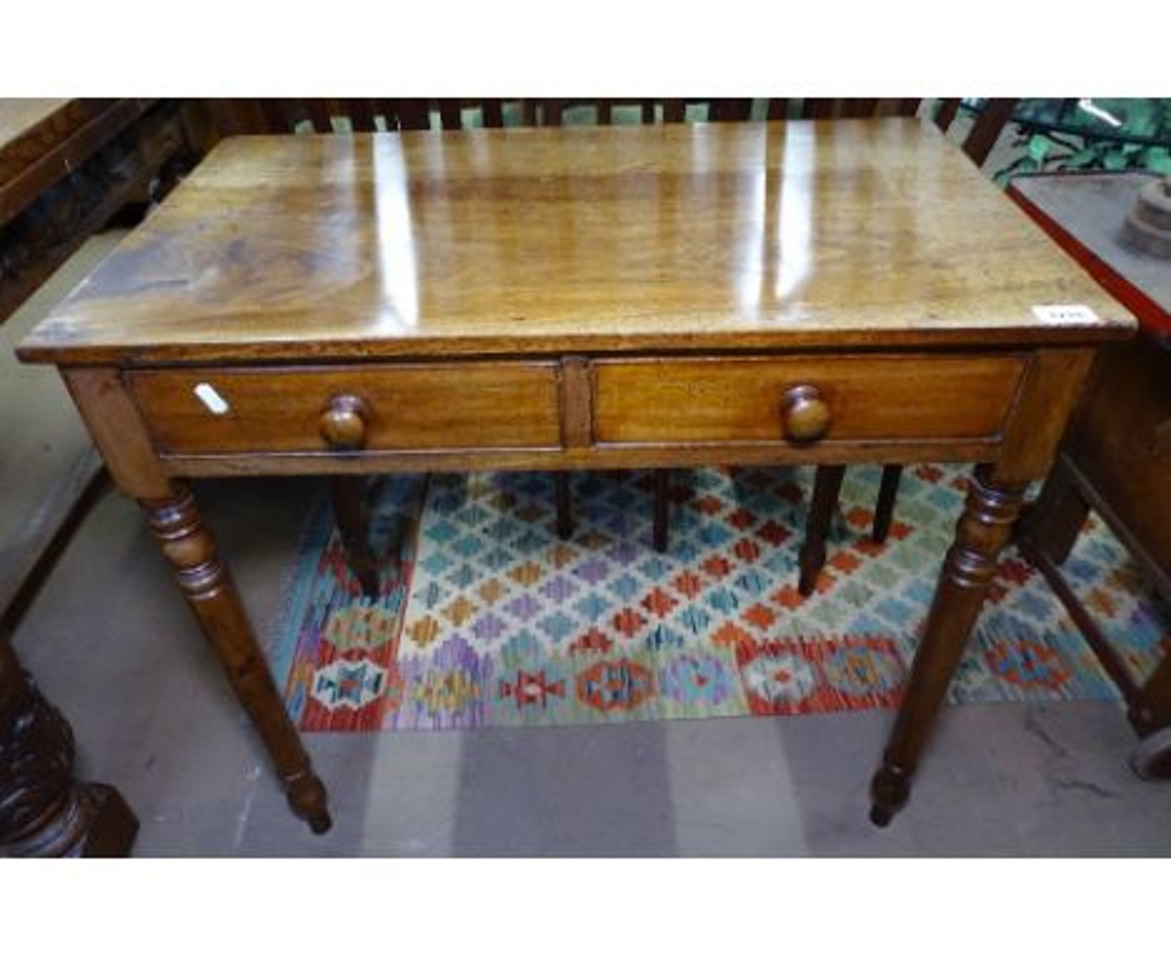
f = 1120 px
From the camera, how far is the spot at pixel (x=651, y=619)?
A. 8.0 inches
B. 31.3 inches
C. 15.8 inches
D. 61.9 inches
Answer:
D.
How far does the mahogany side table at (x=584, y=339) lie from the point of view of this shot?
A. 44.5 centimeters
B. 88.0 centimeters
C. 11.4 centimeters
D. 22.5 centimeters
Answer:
B.
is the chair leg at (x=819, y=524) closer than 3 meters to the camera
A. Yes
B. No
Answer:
A.
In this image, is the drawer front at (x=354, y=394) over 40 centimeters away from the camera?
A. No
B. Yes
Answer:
B.
